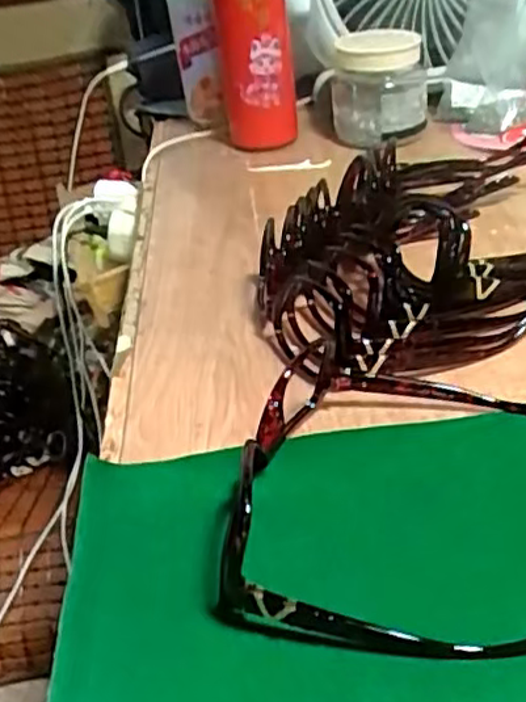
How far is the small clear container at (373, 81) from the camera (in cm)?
73.2
